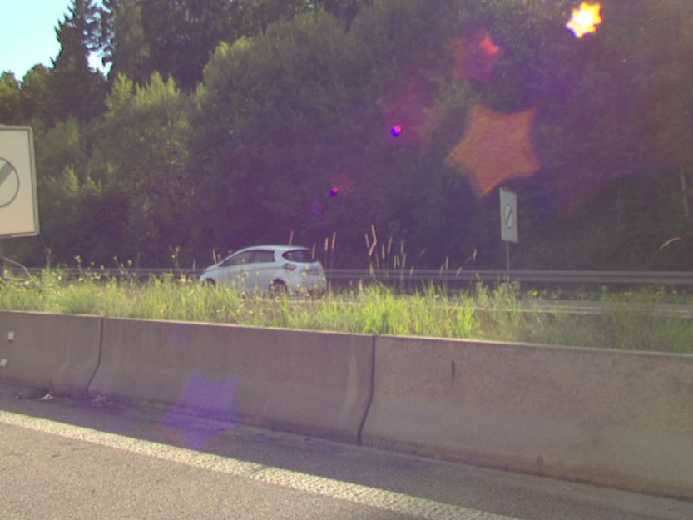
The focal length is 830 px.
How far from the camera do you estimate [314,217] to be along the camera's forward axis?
32.3m

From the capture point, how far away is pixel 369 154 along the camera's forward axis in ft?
102

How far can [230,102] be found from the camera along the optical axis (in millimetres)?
36003

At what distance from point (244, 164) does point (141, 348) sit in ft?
84.8

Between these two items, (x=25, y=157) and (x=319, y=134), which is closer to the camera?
(x=25, y=157)

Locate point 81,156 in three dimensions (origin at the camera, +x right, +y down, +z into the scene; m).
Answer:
(-16.49, -6.20, 49.93)

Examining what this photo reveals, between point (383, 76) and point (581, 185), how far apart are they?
7.95m

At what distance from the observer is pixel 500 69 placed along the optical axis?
2931 cm

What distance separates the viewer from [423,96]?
36.6m

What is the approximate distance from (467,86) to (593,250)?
6.60 m

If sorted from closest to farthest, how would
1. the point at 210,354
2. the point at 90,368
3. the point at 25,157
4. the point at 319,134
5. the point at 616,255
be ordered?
the point at 210,354 < the point at 90,368 < the point at 25,157 < the point at 616,255 < the point at 319,134

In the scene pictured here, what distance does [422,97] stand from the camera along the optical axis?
1262 inches

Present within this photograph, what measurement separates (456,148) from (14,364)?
2048 centimetres

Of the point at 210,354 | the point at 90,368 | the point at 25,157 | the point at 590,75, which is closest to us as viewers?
the point at 210,354

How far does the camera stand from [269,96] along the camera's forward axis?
33383mm

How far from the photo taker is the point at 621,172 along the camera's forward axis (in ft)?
87.7

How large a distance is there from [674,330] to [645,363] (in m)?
0.54

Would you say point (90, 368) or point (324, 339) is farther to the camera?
point (90, 368)

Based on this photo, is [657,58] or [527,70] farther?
[527,70]

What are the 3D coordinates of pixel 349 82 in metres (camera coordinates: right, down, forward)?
(0.07, -6.77, 32.69)

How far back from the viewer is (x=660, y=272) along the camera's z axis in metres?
26.5

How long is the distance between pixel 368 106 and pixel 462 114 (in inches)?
147

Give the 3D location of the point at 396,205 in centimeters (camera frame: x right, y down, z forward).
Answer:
(181, -198, 3175)
